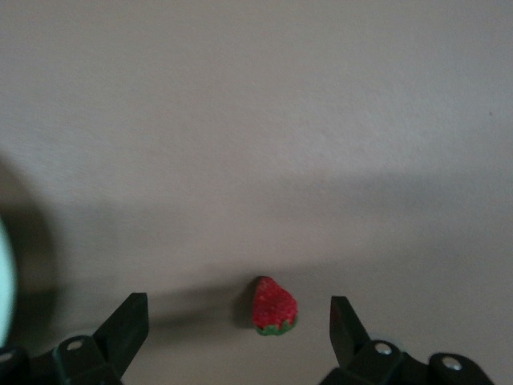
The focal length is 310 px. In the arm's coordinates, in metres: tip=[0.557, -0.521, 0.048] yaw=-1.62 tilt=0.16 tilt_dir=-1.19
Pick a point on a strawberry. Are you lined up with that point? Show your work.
Strawberry: pixel (275, 308)
Where the gripper would land: (233, 284)
Offset right in the image ≈ 0.024 m
Offset up in the image ≈ -0.009 m
Image right, in the arm's axes = (cos(yaw), sin(yaw)) = (cos(-1.62), sin(-1.62)) = (-0.049, -0.999)
Image up, in the arm's axes = (-sin(yaw), cos(yaw)) = (0.999, -0.049)
Move = offset right × image right + offset up × image up = 0.024 × (-0.049, -0.999) + (-0.009) × (0.999, -0.049) = (-0.010, -0.024) m
Goal = tip + move = (0.557, -0.521) + (-0.010, -0.024) = (0.547, -0.545) m
Length of the move = √((-0.010)² + (-0.024)²) = 0.026 m
Lined up (within 0.02 m)? 0.026 ≥ 0.02, so no
